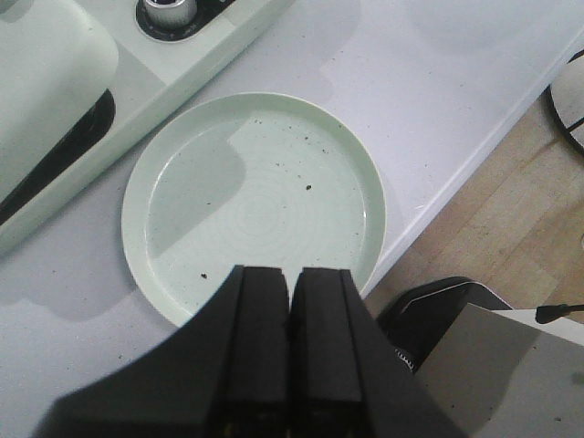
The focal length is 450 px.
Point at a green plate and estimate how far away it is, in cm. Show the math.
Pixel: (254, 180)
Edge pixels: (122, 226), (379, 177)
Size in the image = sqrt((379 - 122)^2 + (226 - 177)^2) = 262 px
True size ≈ 18.3 cm
Distance = focal length * true size / size in the image = 450 * 18.3 / 262 = 31.4 cm
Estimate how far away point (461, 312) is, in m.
0.90
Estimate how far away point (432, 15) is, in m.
0.39
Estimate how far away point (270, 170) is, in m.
0.34
